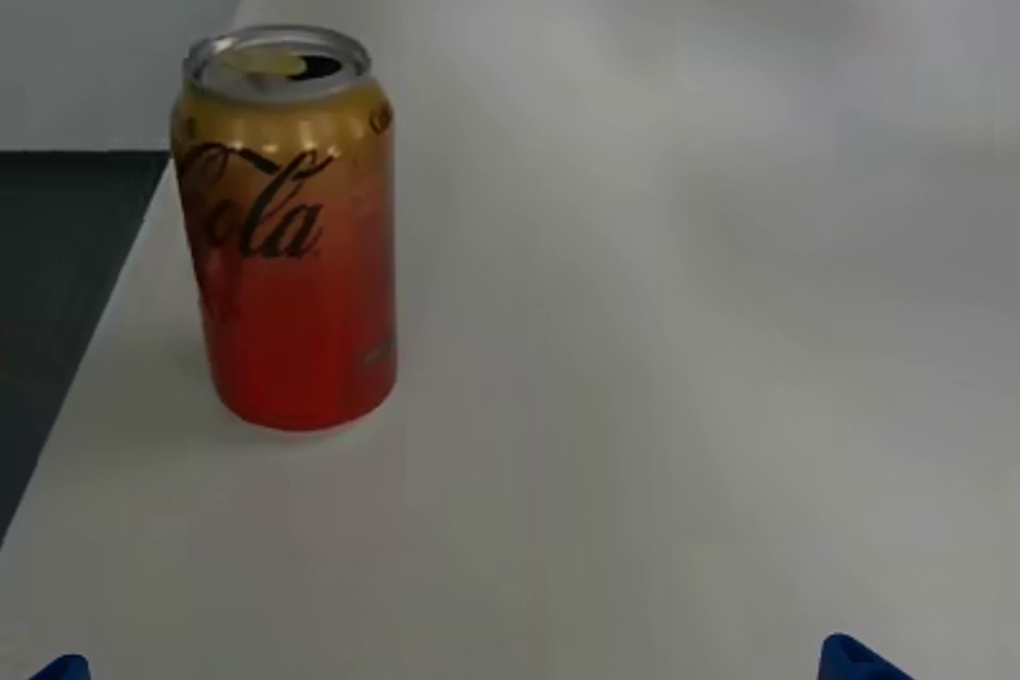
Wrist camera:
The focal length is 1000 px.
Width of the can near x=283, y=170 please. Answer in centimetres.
~6.0 centimetres.
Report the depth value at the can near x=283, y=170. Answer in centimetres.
~26.6 centimetres.
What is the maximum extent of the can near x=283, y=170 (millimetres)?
~125 millimetres.
